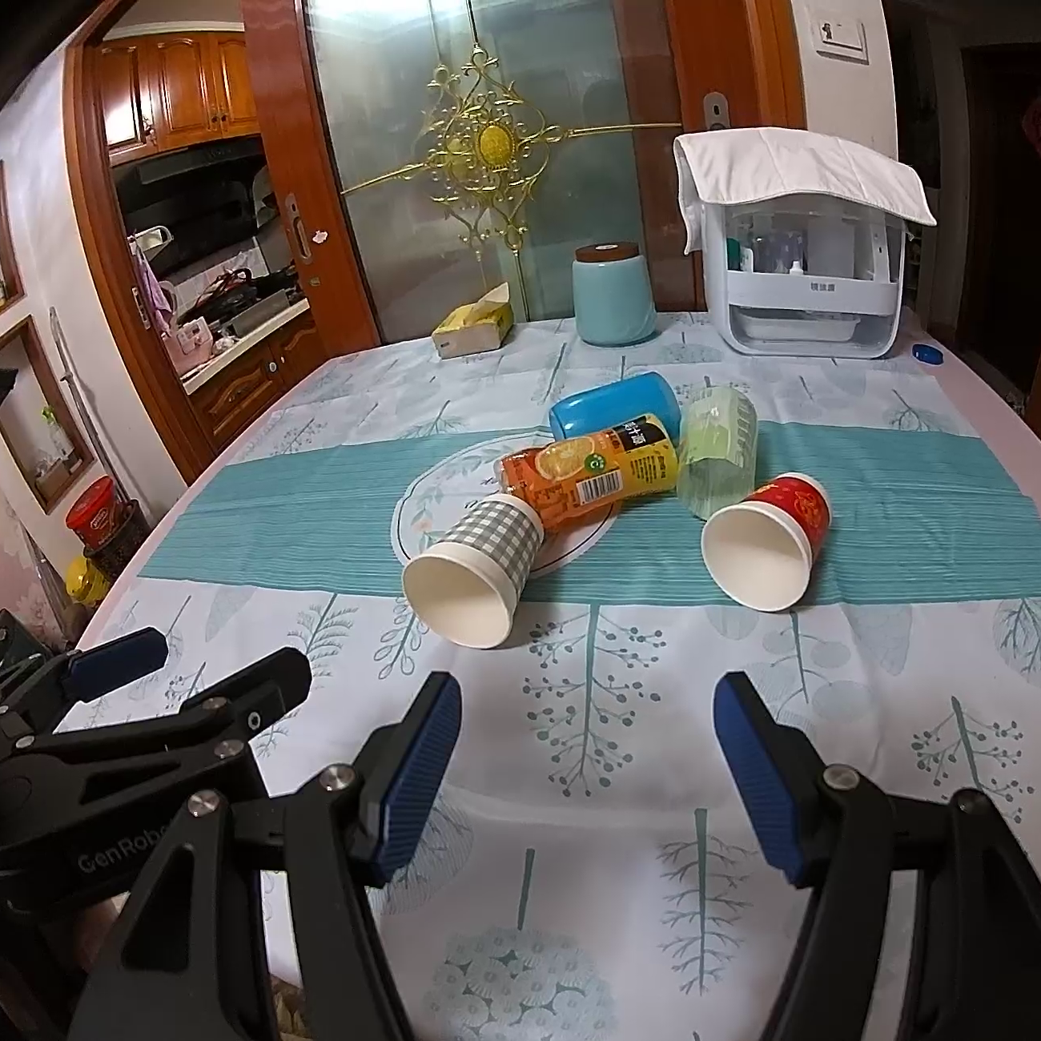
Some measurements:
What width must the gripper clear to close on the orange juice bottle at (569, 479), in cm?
Something like 5 cm.
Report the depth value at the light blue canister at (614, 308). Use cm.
The depth is 59 cm.
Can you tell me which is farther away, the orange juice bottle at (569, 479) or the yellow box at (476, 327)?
the yellow box
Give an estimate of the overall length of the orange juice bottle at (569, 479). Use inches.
I'd say 5 in.
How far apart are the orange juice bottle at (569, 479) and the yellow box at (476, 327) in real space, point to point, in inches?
About 18 in apart.
